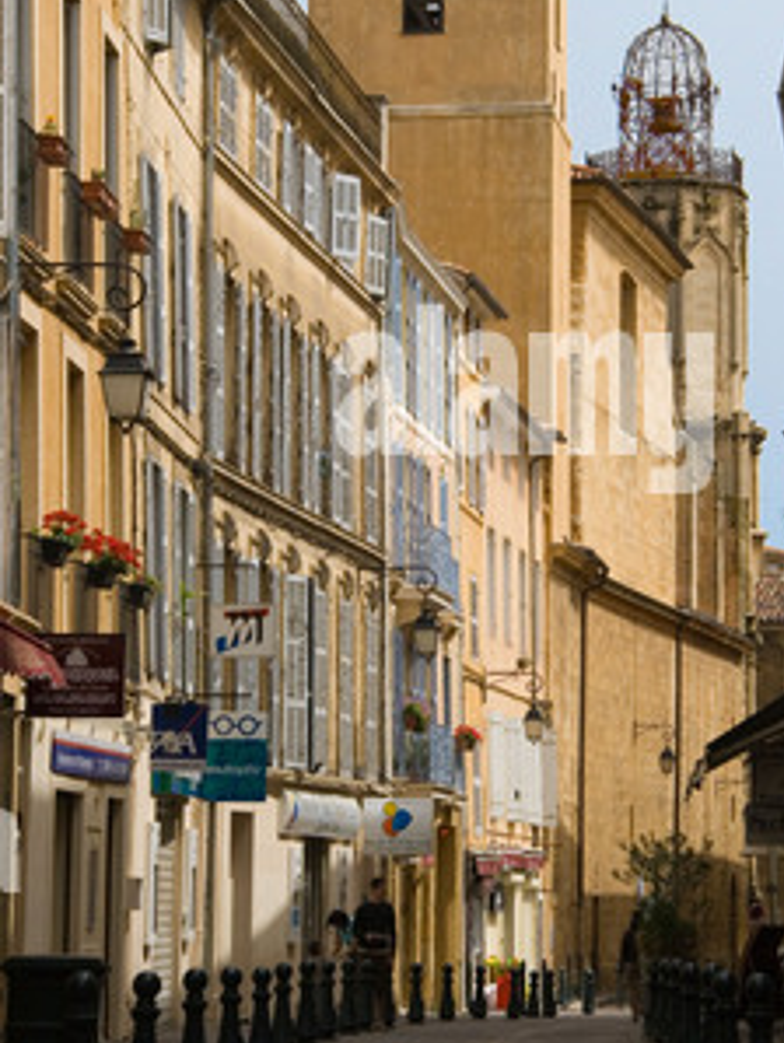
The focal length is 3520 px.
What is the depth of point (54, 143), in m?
25.891
